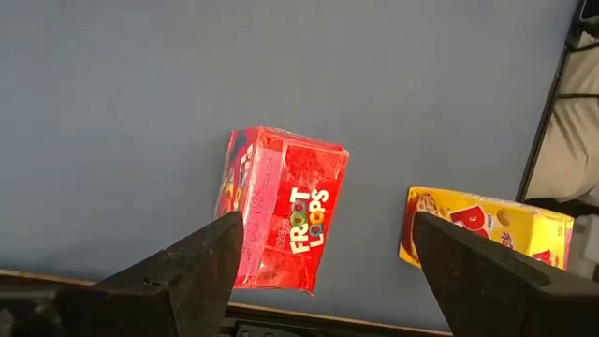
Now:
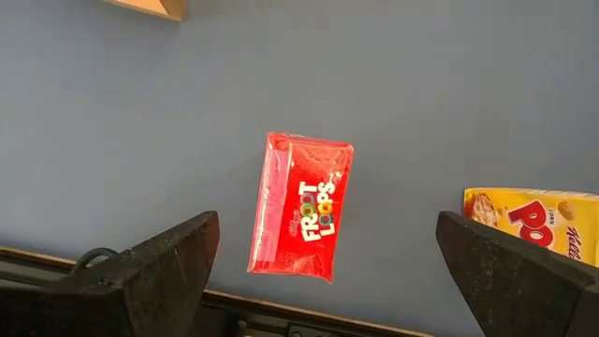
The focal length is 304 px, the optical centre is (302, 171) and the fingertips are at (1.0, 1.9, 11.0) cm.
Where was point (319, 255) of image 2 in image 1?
[305, 267]
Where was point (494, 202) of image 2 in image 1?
[437, 203]
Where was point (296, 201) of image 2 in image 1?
[286, 209]
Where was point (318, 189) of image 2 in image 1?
[311, 197]
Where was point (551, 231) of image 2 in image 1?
[488, 234]
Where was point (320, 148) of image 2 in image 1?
[315, 150]
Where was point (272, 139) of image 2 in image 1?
[264, 135]
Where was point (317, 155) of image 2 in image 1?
[313, 159]
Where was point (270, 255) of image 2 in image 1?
[253, 268]
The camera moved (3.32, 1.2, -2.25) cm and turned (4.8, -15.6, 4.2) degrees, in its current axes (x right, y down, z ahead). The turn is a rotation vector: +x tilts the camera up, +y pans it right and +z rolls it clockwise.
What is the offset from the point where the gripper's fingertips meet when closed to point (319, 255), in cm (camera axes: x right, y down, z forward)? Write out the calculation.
Match in image 1: (305, 267)
Lens distortion: small
Corrected for the turn = (305, 267) rotated by (-4.8, 15.6, -4.2) degrees = (400, 297)
Shift in x = 400 - 319 = 81 px
Pixels from centre = 400 - 302 = 98 px
Depth = (focal length * move right - pixels from centre * move ahead) / shift = (304 * 3.32 - 98 * (-2.25)) / 81 = (1009.28 - (-220.5)) / 81 = 1229.78 / 81 = 15.2 cm
Right of the camera = (x - centre x) * depth / focal length = (319 - 302) * 15.2 / 304 = 0.8 cm
Down from the camera = (y - centre y) * depth / focal length = (255 - 171) * 15.2 / 304 = 4.2 cm
From the fingertips = (right, down, depth) - fingertips = (0.8, 4.2, 15.2) - (1.0, 1.9, 11.0) = (-0.2, 2.3, 4.2) cm
Would closing now pinch that exact spot? no
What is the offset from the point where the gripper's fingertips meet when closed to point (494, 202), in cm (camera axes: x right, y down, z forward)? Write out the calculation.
Match in image 1: (437, 203)
Lens distortion: small
Corrected for the turn = (437, 203) rotated by (-4.8, 15.6, -4.2) degrees = (559, 222)
Shift in x = 559 - 494 = 65 px
Pixels from centre = 559 - 302 = 257 px
Depth = (focal length * move right - pixels from centre * move ahead) / shift = (304 * 3.32 - 257 * (-2.25)) / 65 = (1009.28 - (-578.25)) / 65 = 1587.53 / 65 = 24.4 cm
Right of the camera ≈ 15.6 cm
Down from the camera ≈ 2.5 cm
From the fingertips = (right, down, depth) - fingertips = (15.6, 2.5, 24.4) - (1.0, 1.9, 11.0) = (14.6, 0.6, 13.4) cm
Would closing now pinch that exact spot? no
